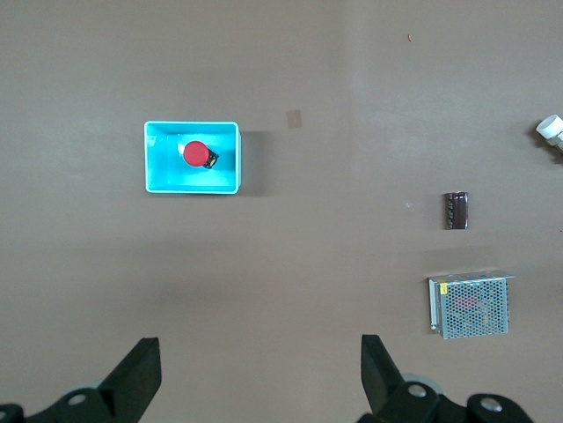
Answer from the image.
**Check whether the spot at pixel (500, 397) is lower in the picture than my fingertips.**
yes

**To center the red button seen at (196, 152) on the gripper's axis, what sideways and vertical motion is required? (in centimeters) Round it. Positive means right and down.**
-12, -13

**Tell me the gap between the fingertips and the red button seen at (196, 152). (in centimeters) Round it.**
40

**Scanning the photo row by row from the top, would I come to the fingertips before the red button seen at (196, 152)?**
no

